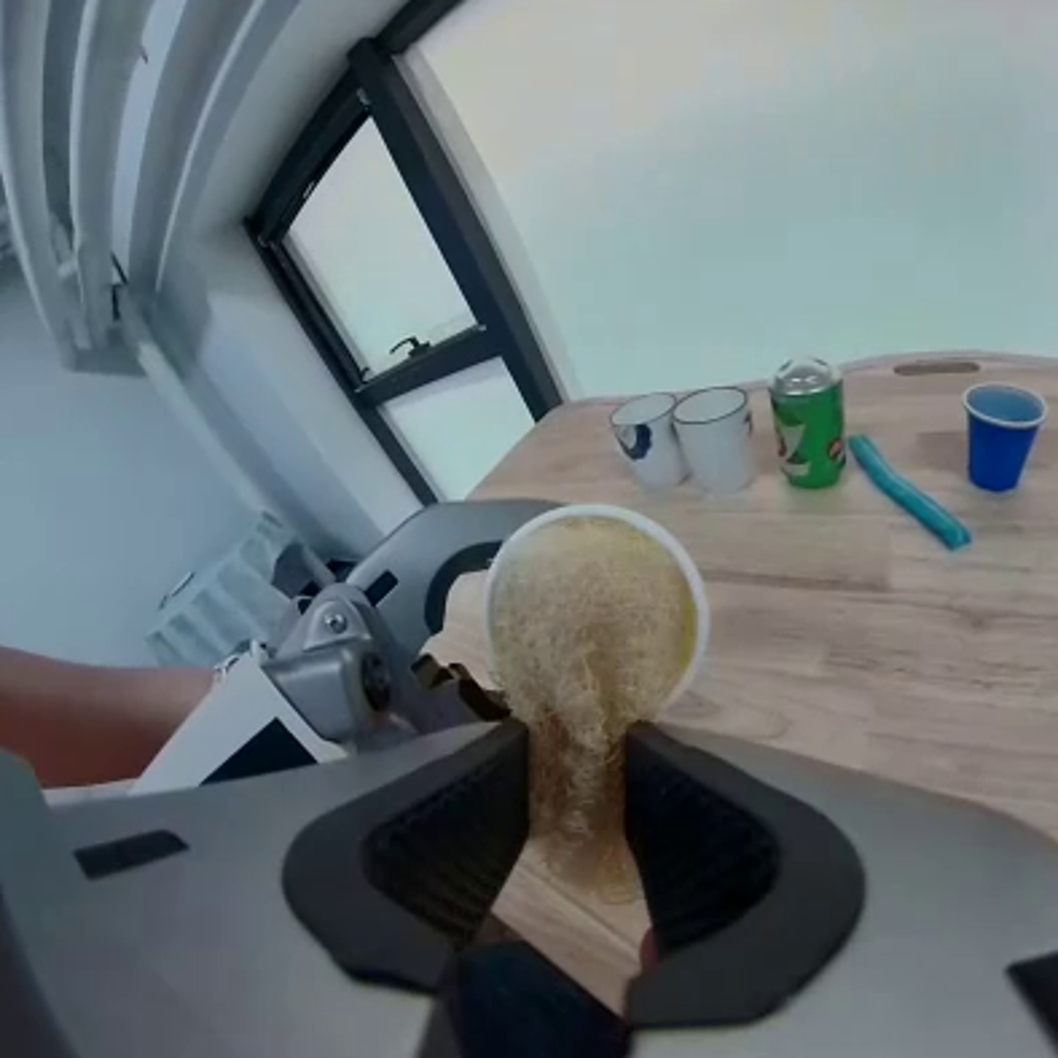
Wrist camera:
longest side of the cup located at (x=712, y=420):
0.11 m
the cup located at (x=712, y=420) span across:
0.07 m
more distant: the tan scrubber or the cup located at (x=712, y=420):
the cup
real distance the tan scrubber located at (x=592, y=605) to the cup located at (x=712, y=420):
0.30 m
